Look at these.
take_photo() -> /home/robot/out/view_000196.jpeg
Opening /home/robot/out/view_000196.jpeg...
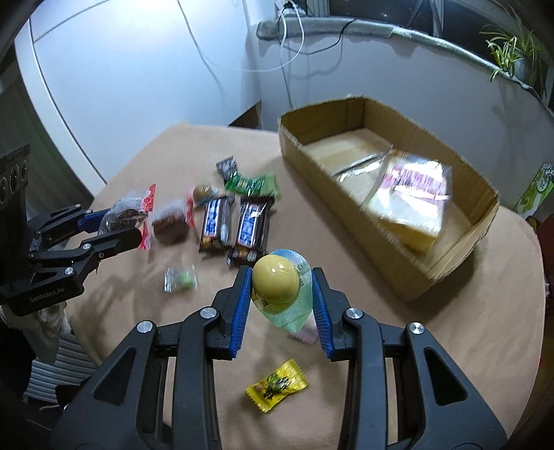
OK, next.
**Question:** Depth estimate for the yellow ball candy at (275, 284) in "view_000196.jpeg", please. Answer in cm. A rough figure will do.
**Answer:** 11 centimeters

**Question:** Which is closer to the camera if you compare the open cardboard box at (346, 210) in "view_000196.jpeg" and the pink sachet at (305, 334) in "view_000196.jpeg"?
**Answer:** the pink sachet

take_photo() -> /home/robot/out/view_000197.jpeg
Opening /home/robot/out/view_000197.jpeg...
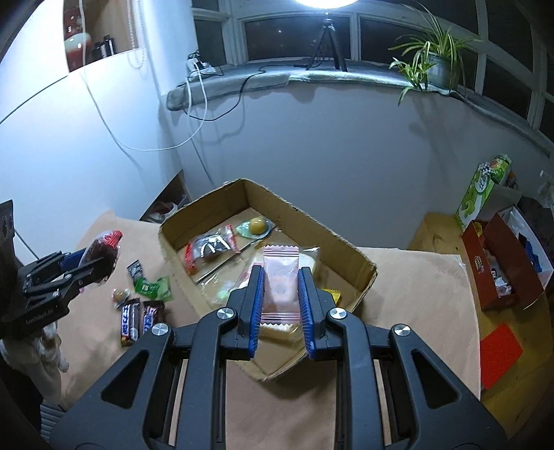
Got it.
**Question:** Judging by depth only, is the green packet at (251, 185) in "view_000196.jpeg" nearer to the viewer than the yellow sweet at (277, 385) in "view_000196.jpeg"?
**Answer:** nope

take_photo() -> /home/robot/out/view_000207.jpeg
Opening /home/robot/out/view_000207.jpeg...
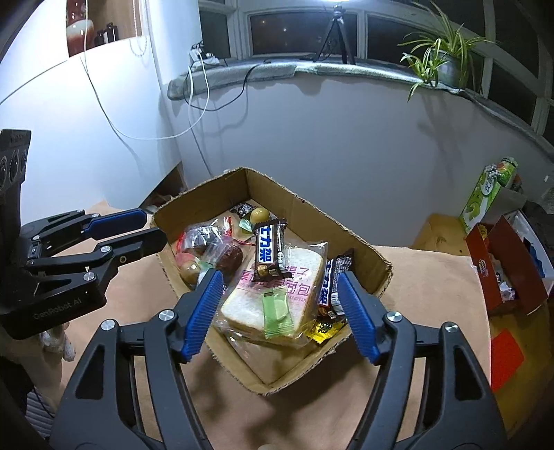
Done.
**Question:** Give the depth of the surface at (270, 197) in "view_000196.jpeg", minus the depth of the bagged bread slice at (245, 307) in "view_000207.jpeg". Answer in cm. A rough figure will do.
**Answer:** 4 centimeters

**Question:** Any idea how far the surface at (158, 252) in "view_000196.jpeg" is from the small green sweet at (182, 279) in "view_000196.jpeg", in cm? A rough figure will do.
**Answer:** 6 centimeters

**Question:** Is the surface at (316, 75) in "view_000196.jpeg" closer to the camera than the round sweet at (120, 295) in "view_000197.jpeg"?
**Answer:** nope

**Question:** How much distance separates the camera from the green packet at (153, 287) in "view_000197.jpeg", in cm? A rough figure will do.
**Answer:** 27 centimeters

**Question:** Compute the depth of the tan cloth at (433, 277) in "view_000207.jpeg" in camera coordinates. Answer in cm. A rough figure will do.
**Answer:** 23 centimeters

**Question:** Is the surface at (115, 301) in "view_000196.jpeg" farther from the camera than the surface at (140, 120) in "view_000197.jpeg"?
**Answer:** nope

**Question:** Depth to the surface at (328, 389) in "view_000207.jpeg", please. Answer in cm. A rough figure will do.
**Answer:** 16 centimeters

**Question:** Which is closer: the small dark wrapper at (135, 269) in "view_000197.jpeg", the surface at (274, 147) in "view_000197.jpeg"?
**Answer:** the small dark wrapper at (135, 269) in "view_000197.jpeg"

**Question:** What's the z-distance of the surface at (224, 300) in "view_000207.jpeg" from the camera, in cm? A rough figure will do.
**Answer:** 20 centimeters

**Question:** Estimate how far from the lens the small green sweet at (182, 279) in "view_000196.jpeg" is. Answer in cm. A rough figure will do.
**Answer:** 20 centimeters

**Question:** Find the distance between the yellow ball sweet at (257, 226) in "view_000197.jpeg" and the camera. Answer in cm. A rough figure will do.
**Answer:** 32 centimeters

